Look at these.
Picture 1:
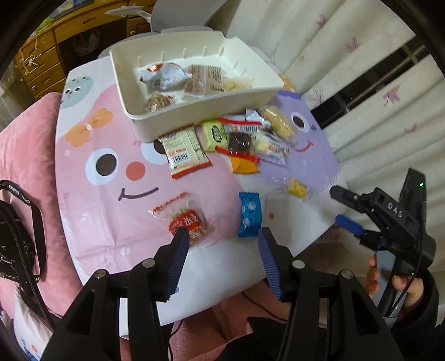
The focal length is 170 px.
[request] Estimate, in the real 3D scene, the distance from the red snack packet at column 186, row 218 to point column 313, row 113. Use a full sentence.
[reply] Measured in 3D, the distance from the red snack packet at column 186, row 218 to point column 313, row 113 is 19.7 in.
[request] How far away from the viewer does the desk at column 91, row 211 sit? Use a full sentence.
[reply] The desk at column 91, row 211 sits 8.5 in from the camera.
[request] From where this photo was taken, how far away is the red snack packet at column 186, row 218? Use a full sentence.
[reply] The red snack packet at column 186, row 218 sits 9.2 in from the camera.
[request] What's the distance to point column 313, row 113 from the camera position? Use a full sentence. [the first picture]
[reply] The range from the camera to point column 313, row 113 is 18.0 in.
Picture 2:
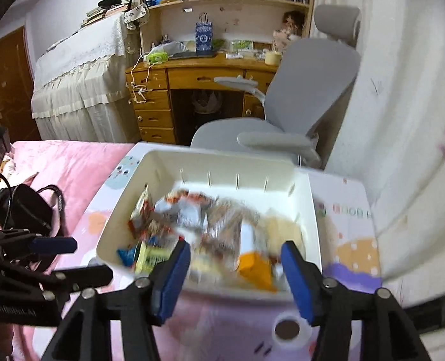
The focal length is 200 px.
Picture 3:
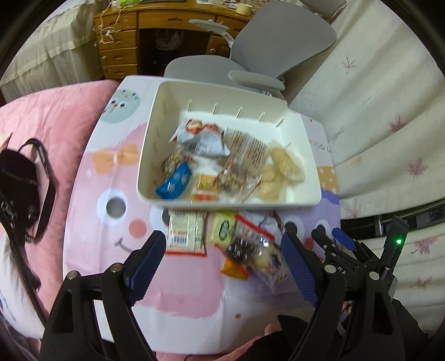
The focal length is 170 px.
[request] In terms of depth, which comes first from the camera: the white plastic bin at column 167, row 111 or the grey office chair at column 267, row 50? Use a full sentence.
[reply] The nearer to the camera, of the white plastic bin at column 167, row 111 and the grey office chair at column 267, row 50, is the white plastic bin.
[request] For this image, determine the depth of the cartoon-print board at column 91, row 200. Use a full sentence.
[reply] Looking through the camera, the cartoon-print board at column 91, row 200 is about 10.2 in away.
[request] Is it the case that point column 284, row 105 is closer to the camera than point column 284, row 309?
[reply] no
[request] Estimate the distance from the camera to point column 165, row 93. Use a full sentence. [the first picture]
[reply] Point column 165, row 93 is at a depth of 12.1 in.
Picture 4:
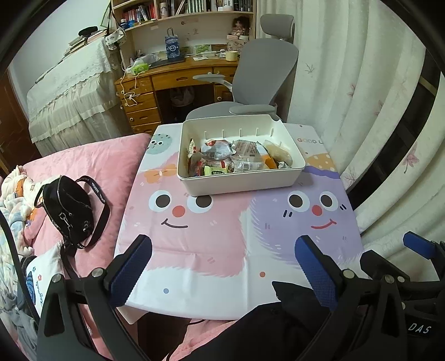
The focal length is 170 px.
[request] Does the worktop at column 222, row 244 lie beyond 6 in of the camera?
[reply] yes
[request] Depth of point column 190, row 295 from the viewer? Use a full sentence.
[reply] From the viewpoint of this photo, point column 190, row 295 is 12.0 in away.
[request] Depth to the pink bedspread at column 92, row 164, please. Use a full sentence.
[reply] The pink bedspread at column 92, row 164 appears at a camera distance of 28.5 in.
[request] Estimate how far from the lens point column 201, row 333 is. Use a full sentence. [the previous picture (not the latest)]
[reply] The camera depth at point column 201, row 333 is 9.3 in.
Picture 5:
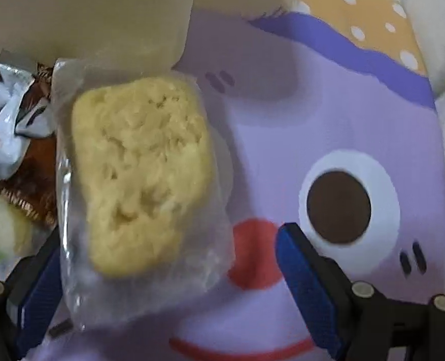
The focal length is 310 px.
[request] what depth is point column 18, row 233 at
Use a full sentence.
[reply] The depth of point column 18, row 233 is 3.9 in.
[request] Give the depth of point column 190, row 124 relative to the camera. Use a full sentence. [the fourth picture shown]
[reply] The camera is separated from point column 190, row 124 by 20.4 in.
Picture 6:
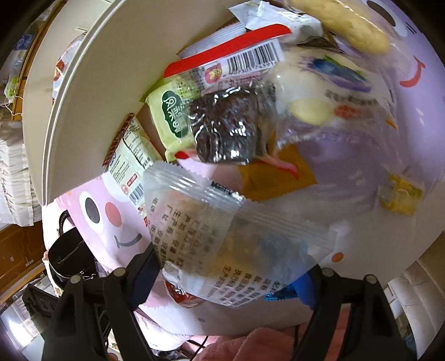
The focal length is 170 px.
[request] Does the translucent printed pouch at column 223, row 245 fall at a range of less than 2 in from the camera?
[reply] no
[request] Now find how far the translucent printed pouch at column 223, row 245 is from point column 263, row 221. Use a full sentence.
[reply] Measured point to point, point column 263, row 221 and the translucent printed pouch at column 223, row 245 are 0.8 in apart.
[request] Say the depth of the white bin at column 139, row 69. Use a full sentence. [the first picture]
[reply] The distance from the camera to the white bin at column 139, row 69 is 12.0 in.
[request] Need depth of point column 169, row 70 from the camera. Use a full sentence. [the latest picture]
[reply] The camera sees point column 169, row 70 at a depth of 3.7 in.
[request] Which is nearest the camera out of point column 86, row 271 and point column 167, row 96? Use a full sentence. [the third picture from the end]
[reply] When point column 86, row 271 and point column 167, row 96 are compared by distance to the camera, the closer is point column 86, row 271.
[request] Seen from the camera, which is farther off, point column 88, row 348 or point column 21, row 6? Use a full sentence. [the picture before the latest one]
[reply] Of point column 88, row 348 and point column 21, row 6, the one sitting further away is point column 88, row 348.
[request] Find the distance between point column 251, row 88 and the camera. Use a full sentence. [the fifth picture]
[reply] Point column 251, row 88 appears at a camera distance of 6.5 in.
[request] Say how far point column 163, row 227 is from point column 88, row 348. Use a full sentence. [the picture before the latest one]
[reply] Going straight from point column 163, row 227 to point column 88, row 348 covers 2.8 in.
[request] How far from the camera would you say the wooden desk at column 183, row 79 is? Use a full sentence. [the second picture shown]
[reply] Looking through the camera, the wooden desk at column 183, row 79 is about 43.0 in away.
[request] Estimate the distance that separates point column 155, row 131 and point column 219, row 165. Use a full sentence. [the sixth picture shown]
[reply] Point column 219, row 165 lies at a distance from point column 155, row 131 of about 2.2 in.
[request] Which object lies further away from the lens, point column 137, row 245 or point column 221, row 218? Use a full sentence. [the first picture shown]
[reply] Ranking point column 137, row 245 and point column 221, row 218 by depth, the farther comes out as point column 221, row 218.
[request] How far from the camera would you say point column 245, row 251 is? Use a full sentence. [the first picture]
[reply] The photo places point column 245, row 251 at a depth of 10.9 in.
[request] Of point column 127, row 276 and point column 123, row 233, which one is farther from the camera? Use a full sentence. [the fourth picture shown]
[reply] Given point column 123, row 233 and point column 127, row 276, the farther one from the lens is point column 123, row 233.
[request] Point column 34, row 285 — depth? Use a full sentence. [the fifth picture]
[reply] Point column 34, row 285 has a depth from the camera of 2.9 in.
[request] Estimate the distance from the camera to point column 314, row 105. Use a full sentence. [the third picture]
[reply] As far as I can tell, point column 314, row 105 is 19.8 in from the camera.
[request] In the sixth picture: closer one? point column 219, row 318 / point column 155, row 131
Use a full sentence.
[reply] In the depth comparison of point column 219, row 318 and point column 155, row 131, the closer one is point column 155, row 131.
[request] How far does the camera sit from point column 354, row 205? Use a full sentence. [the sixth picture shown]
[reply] The camera is separated from point column 354, row 205 by 4.1 in.
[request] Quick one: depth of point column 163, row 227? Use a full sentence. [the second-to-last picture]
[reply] Along the camera's viewing axis, point column 163, row 227 is 4.2 in out.
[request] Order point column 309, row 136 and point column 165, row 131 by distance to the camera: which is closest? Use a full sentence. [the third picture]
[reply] Comparing point column 309, row 136 and point column 165, row 131, the smaller distance from the camera belongs to point column 165, row 131.
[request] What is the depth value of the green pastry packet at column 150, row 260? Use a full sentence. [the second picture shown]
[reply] The photo places the green pastry packet at column 150, row 260 at a depth of 9.7 in.
